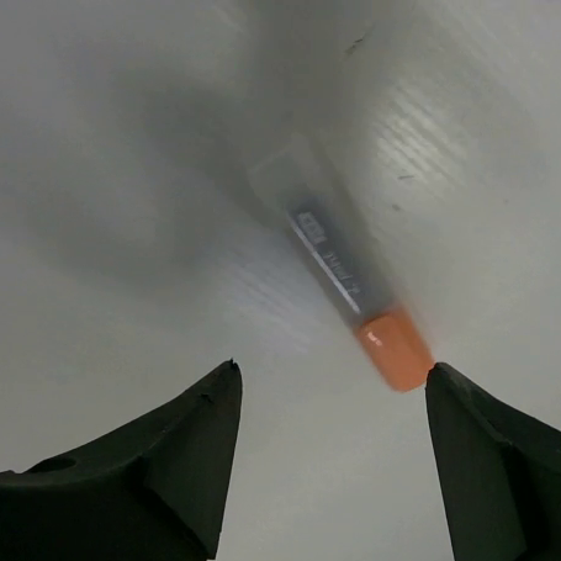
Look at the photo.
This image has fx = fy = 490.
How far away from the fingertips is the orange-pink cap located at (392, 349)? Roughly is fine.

Around 6 cm

